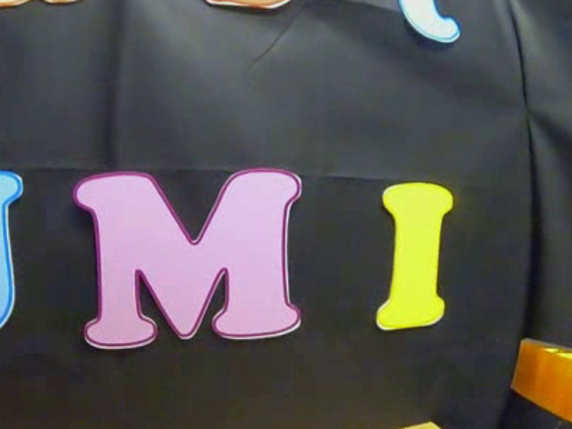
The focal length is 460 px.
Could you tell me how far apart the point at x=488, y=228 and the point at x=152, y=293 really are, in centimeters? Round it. Around 70 centimeters, point to point.
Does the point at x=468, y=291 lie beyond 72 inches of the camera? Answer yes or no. No
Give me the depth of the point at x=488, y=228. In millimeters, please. It's roughly 926 millimeters from the lens.
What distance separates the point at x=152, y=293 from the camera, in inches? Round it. The camera is 29 inches from the point at x=152, y=293.
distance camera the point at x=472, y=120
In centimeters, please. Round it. The camera is 91 centimeters from the point at x=472, y=120.
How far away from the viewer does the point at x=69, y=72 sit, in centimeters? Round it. It's about 69 centimeters away.
